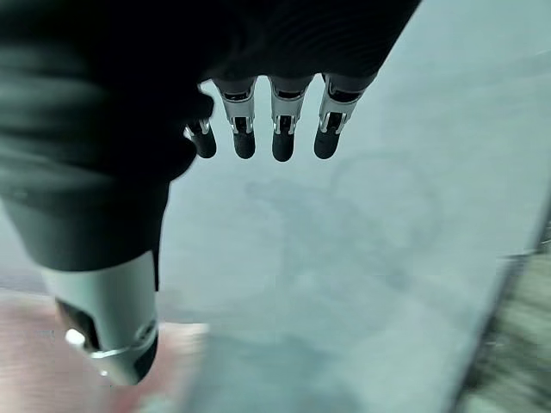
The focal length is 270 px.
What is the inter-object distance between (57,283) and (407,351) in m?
0.44

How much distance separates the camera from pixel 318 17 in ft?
0.20

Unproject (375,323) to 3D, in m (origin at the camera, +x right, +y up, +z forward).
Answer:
(0.148, -0.135, 0.357)

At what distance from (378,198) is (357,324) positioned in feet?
0.53

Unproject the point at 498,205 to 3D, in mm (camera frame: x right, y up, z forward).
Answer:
(340, 22, 394)

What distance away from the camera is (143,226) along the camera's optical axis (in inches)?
2.57

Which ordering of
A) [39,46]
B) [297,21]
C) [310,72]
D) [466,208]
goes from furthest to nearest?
[466,208]
[310,72]
[297,21]
[39,46]

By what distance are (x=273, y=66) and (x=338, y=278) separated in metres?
0.29

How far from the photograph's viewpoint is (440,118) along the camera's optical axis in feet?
1.11

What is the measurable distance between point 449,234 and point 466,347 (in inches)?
7.67

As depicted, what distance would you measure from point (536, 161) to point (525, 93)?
10.4 centimetres

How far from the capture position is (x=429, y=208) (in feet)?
1.17

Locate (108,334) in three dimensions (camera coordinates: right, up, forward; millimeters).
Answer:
(-40, -30, 71)

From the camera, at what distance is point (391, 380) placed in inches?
15.00

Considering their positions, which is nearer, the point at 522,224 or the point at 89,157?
the point at 89,157

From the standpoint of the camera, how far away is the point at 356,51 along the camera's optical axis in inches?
2.83

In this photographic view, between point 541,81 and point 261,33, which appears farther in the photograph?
point 541,81

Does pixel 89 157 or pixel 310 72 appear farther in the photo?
pixel 310 72

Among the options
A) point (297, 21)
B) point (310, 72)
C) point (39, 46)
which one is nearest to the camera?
point (39, 46)

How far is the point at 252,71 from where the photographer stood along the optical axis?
8.2cm

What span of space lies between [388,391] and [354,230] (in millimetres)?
243

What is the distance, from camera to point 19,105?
0.04 m

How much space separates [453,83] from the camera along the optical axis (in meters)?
0.34
